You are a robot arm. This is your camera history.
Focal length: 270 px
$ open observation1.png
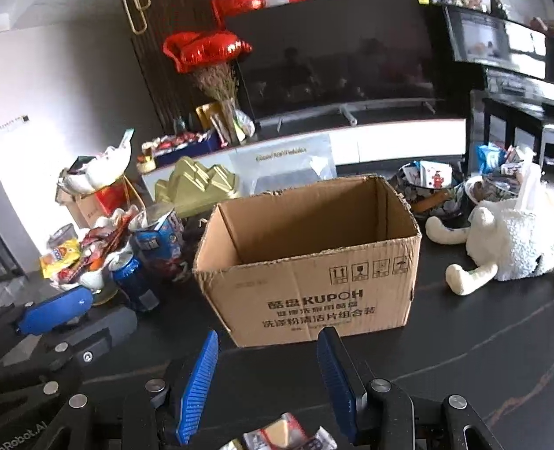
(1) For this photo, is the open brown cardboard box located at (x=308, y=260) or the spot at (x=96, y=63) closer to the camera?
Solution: Looking at the open brown cardboard box located at (x=308, y=260) and the spot at (x=96, y=63), what sits nearer the lens is the open brown cardboard box located at (x=308, y=260).
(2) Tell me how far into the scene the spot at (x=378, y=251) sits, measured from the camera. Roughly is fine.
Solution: From where the picture was taken, the spot at (x=378, y=251) is about 24 cm away.
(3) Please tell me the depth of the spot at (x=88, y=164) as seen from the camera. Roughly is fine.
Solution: From where the picture was taken, the spot at (x=88, y=164) is about 49 cm away.
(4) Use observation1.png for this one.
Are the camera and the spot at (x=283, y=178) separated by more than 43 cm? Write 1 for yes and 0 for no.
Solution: 1
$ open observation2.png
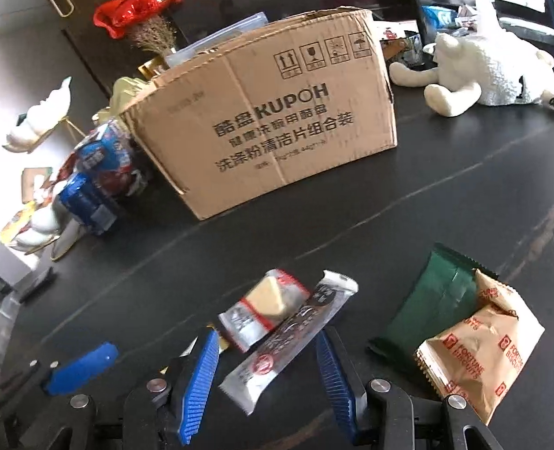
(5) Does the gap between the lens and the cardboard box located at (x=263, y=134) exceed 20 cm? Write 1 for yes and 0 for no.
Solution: 1
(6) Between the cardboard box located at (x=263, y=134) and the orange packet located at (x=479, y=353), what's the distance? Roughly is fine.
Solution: The Euclidean distance from the cardboard box located at (x=263, y=134) to the orange packet located at (x=479, y=353) measures 23 cm.
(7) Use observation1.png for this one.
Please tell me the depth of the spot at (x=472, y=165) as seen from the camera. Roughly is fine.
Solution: Measured from the camera, the spot at (x=472, y=165) is 130 cm away.
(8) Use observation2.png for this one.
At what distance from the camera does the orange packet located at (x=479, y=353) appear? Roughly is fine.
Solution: From where the picture was taken, the orange packet located at (x=479, y=353) is about 9 cm away.
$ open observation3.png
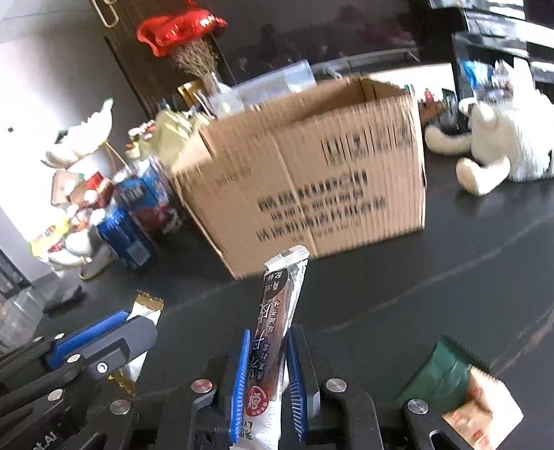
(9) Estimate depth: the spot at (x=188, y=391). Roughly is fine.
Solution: The picture puts the spot at (x=188, y=391) at a depth of 7 cm.
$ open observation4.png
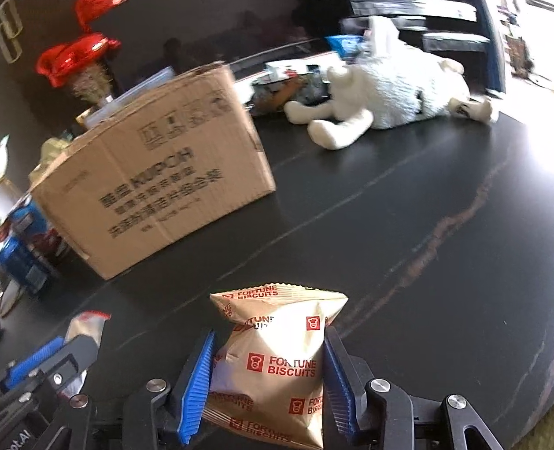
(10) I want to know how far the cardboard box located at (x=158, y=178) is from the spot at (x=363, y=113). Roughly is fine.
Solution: The actual distance between the cardboard box located at (x=158, y=178) and the spot at (x=363, y=113) is close to 27 cm.
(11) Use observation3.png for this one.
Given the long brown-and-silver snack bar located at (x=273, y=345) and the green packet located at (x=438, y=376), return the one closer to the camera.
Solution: Between the long brown-and-silver snack bar located at (x=273, y=345) and the green packet located at (x=438, y=376), the one that comes first in depth is the long brown-and-silver snack bar.
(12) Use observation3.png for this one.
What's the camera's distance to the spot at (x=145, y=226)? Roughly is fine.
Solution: As far as I can tell, the spot at (x=145, y=226) is 45 cm from the camera.
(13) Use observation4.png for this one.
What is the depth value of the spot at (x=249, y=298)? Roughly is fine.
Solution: Measured from the camera, the spot at (x=249, y=298) is 12 cm away.
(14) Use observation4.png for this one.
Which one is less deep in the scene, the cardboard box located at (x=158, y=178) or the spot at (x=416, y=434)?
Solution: Of the cardboard box located at (x=158, y=178) and the spot at (x=416, y=434), nearest the camera position is the spot at (x=416, y=434).
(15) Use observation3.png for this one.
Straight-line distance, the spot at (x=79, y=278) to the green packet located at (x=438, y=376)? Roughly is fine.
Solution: The Euclidean distance from the spot at (x=79, y=278) to the green packet located at (x=438, y=376) measures 68 cm.
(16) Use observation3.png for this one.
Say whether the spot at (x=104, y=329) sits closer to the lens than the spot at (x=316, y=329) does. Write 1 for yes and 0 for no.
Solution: 1
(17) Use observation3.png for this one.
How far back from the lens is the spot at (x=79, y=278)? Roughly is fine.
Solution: As far as I can tell, the spot at (x=79, y=278) is 50 cm from the camera.
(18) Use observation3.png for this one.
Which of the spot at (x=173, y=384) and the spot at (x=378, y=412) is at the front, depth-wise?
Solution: Checking the spot at (x=173, y=384) against the spot at (x=378, y=412), the one with less depth is the spot at (x=378, y=412).
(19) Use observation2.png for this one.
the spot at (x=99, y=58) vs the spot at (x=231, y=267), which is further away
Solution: For the spot at (x=99, y=58) versus the spot at (x=231, y=267), the deeper object is the spot at (x=99, y=58).
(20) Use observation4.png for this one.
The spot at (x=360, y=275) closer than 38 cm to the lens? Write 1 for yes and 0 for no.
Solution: 1
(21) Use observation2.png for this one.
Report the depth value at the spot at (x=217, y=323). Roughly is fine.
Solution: The distance from the camera to the spot at (x=217, y=323) is 19 cm.
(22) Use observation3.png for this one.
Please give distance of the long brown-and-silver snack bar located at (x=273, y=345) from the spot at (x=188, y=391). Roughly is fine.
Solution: Measured point to point, the long brown-and-silver snack bar located at (x=273, y=345) and the spot at (x=188, y=391) are 5 cm apart.
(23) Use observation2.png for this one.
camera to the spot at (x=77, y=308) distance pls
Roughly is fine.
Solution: Relative to the camera, the spot at (x=77, y=308) sits at a depth of 29 cm.
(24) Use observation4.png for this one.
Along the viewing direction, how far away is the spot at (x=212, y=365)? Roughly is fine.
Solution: The distance from the camera to the spot at (x=212, y=365) comes out to 10 cm.
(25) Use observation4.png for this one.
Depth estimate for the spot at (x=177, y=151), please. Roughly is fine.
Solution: The z-distance from the camera to the spot at (x=177, y=151) is 24 cm.
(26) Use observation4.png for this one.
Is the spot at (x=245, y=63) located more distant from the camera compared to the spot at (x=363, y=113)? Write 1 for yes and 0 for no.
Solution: 1
